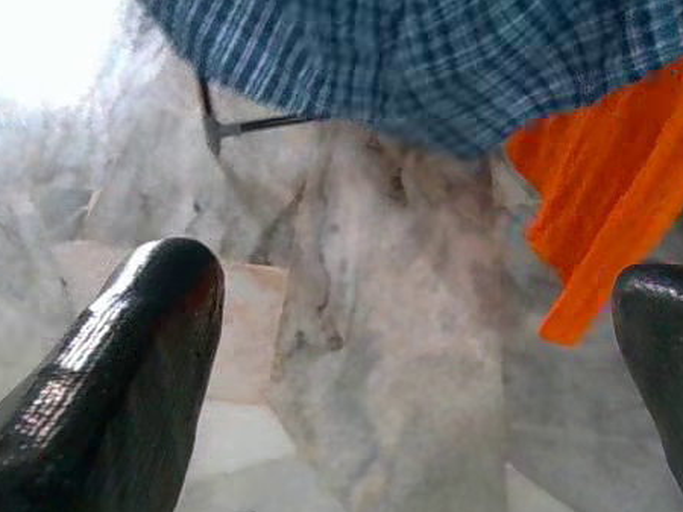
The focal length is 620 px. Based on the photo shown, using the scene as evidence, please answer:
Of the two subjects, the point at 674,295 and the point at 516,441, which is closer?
the point at 674,295

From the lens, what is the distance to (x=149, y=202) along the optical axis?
36.25 inches

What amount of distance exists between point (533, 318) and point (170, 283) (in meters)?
0.834

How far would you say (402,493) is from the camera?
0.725 m

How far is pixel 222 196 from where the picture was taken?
937 millimetres

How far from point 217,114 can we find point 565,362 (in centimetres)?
66.5

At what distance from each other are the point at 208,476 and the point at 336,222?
1.285 ft

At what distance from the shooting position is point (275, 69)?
47.8cm

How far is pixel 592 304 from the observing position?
527mm

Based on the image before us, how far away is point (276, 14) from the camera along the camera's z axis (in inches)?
17.92

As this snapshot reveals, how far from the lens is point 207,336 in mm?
94

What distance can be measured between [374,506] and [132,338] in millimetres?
704

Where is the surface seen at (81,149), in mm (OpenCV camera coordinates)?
(-400, -164, 970)

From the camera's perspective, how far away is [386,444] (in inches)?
29.69

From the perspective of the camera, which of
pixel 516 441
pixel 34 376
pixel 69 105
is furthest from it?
pixel 69 105

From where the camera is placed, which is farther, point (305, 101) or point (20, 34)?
point (20, 34)

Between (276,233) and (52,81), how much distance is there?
48.8 cm

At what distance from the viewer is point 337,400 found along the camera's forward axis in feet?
2.558

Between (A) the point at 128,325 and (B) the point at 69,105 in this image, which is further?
(B) the point at 69,105

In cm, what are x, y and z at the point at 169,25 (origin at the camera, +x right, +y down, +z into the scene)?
(-14.1, -19.0, 50.9)

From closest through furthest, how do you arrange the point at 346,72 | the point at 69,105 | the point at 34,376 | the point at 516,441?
the point at 34,376, the point at 346,72, the point at 516,441, the point at 69,105

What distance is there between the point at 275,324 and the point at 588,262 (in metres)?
0.445

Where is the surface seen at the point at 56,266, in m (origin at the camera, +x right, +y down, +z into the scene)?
(-0.382, 0.014, 0.853)
